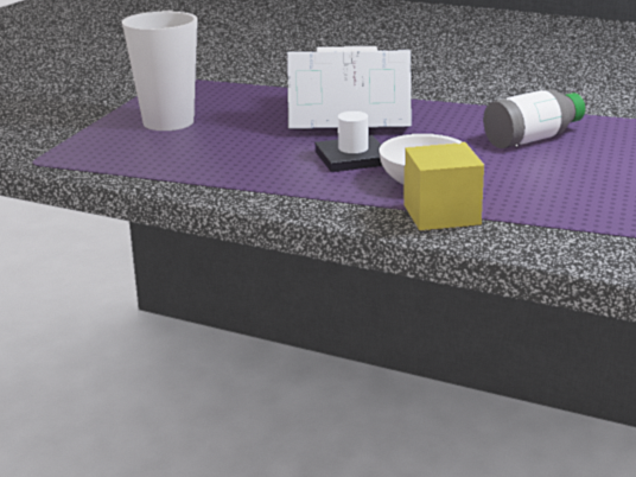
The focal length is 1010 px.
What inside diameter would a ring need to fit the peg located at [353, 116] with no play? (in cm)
2.9 cm.
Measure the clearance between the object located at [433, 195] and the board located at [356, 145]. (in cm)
9.1 cm.
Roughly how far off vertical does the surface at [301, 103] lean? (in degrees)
21°.
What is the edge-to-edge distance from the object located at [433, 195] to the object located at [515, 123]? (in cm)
12.3 cm.
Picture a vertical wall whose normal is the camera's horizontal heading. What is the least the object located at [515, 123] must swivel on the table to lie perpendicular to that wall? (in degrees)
61°.
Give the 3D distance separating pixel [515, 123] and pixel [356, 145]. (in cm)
15.9 cm.
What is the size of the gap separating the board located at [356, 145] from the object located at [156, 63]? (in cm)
15.8 cm.
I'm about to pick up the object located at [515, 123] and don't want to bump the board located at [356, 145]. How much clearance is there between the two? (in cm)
11.1 cm.
